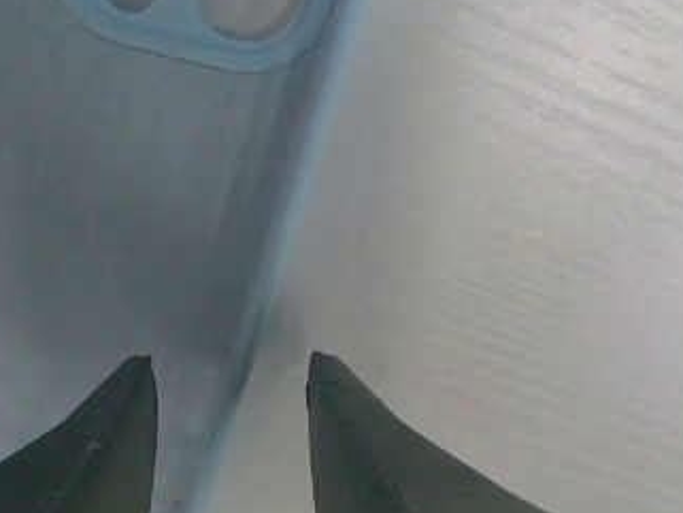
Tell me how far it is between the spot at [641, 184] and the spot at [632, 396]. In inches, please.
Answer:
2 in
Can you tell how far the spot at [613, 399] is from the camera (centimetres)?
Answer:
17 cm
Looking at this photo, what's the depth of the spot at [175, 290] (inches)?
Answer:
6 in
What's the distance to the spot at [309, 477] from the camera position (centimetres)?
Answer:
17 cm
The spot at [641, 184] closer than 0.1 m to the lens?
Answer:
nope
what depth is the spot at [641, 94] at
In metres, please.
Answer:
0.14 m
